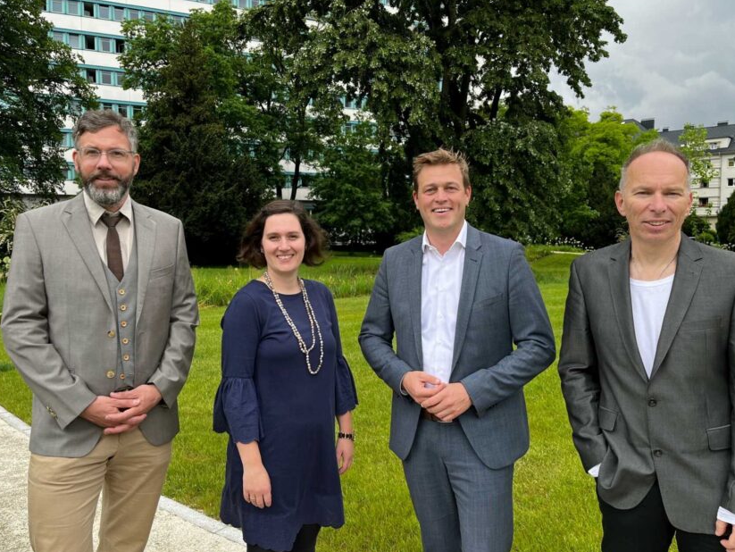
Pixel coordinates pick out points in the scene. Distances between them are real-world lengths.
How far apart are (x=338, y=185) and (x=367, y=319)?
4010 cm

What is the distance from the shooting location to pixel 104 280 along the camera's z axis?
298cm

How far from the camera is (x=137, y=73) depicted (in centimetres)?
3848

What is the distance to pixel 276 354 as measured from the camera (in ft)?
9.46

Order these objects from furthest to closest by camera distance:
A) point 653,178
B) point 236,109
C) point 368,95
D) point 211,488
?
point 236,109 > point 368,95 > point 211,488 > point 653,178

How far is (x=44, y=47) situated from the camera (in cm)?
3265

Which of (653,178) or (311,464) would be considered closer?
(653,178)

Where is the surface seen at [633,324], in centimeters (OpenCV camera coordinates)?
(104, 19, 242)

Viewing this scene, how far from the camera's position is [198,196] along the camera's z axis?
109 feet

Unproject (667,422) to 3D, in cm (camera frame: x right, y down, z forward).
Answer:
(114, 55, 235)

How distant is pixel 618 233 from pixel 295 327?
30.0ft

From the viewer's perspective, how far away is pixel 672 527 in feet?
8.00

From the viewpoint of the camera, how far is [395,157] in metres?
24.4

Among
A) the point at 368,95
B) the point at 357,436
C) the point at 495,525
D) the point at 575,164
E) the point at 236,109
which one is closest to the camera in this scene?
the point at 495,525

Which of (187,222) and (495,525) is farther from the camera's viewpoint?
(187,222)

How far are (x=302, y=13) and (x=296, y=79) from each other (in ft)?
7.81

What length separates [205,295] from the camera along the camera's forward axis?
1674 cm

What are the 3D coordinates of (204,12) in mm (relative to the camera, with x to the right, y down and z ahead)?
(-10925, -17598, 41863)

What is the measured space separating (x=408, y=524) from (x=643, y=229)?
3.02 meters

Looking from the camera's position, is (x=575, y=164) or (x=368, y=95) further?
(x=575, y=164)

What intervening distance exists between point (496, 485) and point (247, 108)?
3982 cm

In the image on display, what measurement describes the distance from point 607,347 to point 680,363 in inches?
10.7

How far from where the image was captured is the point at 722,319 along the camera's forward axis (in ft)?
7.41
